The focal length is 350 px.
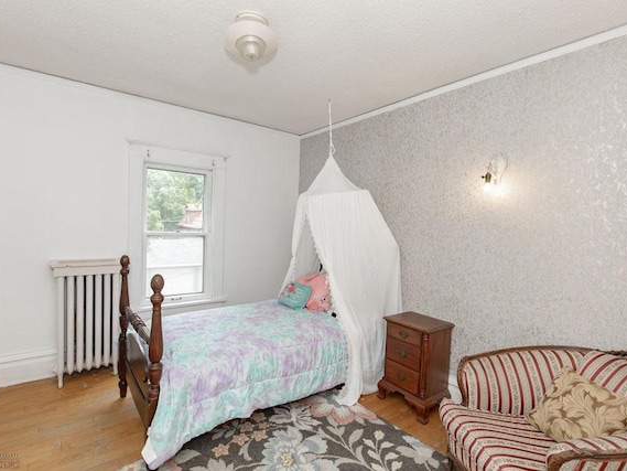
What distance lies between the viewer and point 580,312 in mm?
2315

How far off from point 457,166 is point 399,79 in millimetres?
881

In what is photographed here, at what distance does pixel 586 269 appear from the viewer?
229 cm

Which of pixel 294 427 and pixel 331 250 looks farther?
pixel 331 250

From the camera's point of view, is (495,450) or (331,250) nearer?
(495,450)

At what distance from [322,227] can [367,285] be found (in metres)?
0.68

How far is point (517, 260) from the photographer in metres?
2.62

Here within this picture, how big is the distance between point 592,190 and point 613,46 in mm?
890

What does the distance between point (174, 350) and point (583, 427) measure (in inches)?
91.4

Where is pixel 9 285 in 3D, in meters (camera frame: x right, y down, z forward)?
(-2.62, 0.43, 2.94)

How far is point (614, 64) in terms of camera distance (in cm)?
220

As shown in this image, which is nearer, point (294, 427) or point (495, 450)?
point (495, 450)

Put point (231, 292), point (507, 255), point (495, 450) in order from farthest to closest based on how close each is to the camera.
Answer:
point (231, 292), point (507, 255), point (495, 450)

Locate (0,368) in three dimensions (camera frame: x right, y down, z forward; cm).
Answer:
(-267, 114, 292)

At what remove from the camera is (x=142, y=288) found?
360 cm

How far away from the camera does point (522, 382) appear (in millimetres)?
2125

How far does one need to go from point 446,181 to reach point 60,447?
3.46 m

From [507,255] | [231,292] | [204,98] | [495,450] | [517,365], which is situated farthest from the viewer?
[231,292]

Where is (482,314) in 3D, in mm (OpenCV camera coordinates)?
(1355, 638, 2822)

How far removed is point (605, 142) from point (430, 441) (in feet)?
7.44

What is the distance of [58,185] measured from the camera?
3.13 m

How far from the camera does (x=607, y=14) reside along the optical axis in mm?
2037

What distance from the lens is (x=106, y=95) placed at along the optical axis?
10.9 feet
